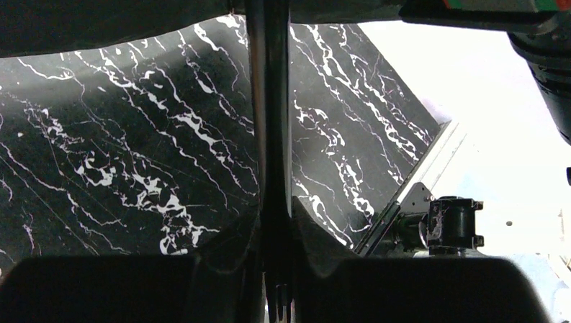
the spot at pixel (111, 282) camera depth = 3 centimetres
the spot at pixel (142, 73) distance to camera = 42 centimetres
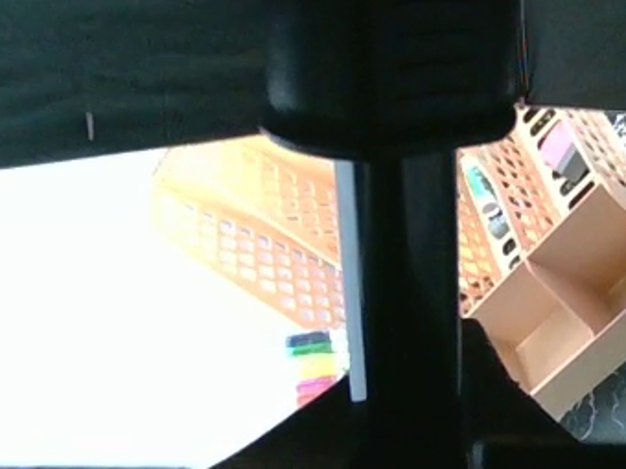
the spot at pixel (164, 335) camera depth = 80 centimetres
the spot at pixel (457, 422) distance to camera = 9 centimetres
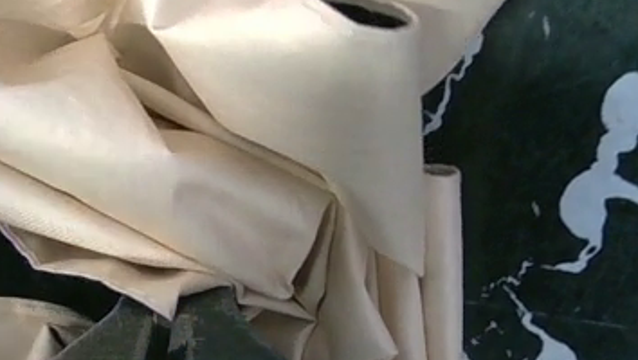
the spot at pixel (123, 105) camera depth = 11 centimetres
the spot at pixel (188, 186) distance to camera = 11 centimetres
